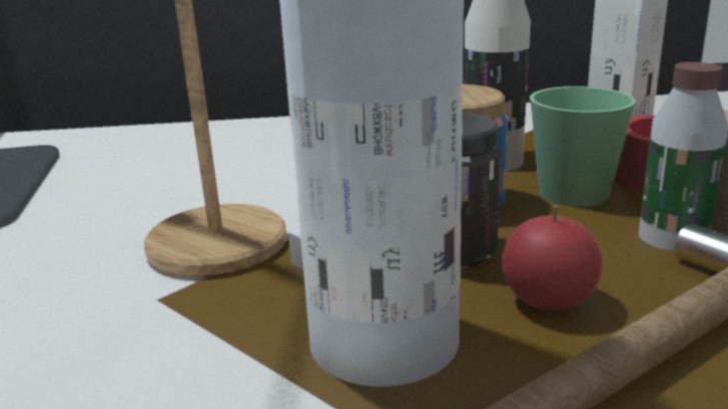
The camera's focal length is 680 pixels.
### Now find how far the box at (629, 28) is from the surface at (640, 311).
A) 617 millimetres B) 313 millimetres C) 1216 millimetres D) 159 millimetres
B

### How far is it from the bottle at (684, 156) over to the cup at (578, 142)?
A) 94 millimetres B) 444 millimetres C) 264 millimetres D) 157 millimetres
A

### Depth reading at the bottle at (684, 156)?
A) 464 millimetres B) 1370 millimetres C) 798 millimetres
A

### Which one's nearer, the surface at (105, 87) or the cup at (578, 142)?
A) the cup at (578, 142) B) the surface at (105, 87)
A

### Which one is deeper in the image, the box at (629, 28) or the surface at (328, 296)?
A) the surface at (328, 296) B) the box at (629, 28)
B

